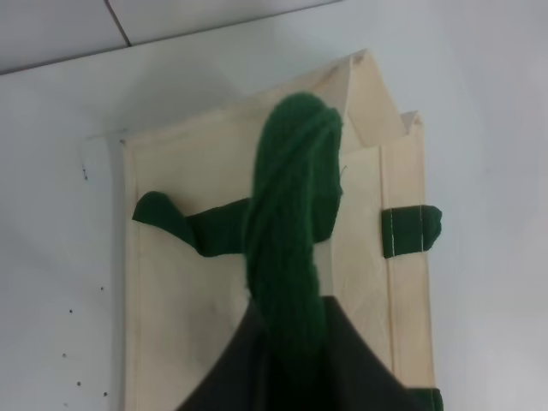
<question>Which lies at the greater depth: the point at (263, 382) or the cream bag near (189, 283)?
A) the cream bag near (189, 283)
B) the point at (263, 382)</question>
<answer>A) the cream bag near (189, 283)</answer>
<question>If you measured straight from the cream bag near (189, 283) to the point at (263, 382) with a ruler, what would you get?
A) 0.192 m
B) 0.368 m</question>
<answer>B) 0.368 m</answer>
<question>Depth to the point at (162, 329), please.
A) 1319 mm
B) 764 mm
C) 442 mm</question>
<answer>C) 442 mm</answer>
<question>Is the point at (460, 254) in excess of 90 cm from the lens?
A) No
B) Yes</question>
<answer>A) No</answer>
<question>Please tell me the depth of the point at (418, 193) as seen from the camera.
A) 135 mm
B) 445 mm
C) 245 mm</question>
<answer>B) 445 mm</answer>
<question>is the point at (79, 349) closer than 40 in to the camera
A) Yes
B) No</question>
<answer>A) Yes</answer>
